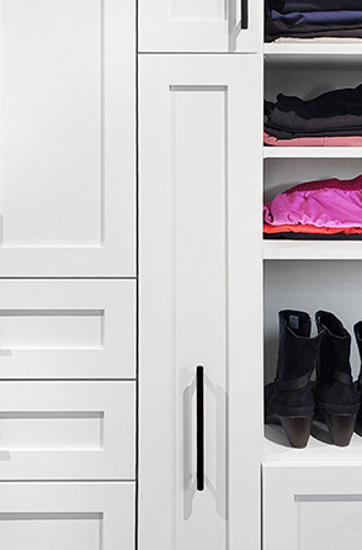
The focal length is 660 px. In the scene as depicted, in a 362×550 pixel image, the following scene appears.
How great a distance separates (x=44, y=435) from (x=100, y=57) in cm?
84

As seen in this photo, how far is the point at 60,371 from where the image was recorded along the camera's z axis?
1.46 m

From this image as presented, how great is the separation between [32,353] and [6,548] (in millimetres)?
437

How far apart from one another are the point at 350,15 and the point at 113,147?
0.68 m

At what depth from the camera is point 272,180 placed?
1893 mm

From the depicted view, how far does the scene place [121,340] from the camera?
146cm

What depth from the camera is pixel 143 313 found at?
1.46 m

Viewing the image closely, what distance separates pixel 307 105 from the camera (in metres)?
1.67

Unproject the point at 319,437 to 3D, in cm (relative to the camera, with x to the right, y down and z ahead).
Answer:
(33, 39, 161)

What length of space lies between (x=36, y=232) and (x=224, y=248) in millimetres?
418

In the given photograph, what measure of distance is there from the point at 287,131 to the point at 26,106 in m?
0.64

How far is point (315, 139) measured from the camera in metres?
1.64

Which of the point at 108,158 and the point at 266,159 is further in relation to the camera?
the point at 266,159

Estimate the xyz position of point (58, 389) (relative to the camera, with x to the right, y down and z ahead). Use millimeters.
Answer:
(-271, 252, 1456)

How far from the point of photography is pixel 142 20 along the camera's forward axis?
1418 mm

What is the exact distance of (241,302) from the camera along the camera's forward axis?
1.47 metres

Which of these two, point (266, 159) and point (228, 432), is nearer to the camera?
point (228, 432)

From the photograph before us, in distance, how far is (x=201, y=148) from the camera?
1.45 metres

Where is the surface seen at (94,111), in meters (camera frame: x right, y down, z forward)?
(-0.19, -0.36, 1.43)

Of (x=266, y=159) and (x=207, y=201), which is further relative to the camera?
(x=266, y=159)

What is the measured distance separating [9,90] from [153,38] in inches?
13.2
